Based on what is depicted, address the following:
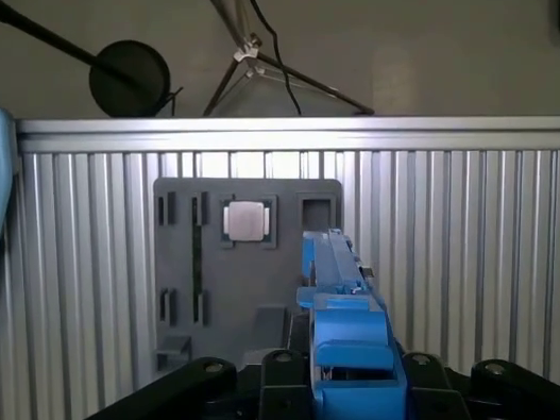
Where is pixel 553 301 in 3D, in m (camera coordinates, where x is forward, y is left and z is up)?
(0.462, -0.310, -0.104)

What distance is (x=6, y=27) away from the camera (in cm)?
126.8

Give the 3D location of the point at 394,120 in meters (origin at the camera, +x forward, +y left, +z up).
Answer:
(0.454, -0.126, 0.098)

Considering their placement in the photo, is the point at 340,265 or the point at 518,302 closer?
the point at 340,265

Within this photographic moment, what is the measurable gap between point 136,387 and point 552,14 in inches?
57.10

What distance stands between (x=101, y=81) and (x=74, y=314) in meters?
0.911

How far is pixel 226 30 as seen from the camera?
123.7cm

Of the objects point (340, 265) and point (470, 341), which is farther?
point (470, 341)

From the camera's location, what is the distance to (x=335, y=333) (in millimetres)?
115

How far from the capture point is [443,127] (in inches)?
17.86

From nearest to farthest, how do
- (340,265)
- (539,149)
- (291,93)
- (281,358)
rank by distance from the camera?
1. (281,358)
2. (340,265)
3. (539,149)
4. (291,93)

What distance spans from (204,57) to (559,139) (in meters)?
1.027

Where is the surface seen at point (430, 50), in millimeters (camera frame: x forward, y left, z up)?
(1223, -452, 477)

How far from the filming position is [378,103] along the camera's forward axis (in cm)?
123.6

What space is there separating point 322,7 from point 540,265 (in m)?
1.029

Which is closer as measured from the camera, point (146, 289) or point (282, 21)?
point (146, 289)

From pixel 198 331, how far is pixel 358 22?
1.073 meters

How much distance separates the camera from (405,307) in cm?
46.8

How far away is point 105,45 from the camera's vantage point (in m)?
1.253

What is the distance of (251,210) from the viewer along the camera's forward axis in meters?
0.451

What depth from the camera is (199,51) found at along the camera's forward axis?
124.2 cm

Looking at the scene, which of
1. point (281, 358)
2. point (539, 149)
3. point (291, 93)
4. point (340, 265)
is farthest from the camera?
point (291, 93)

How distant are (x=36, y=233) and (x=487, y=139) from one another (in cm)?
51.3
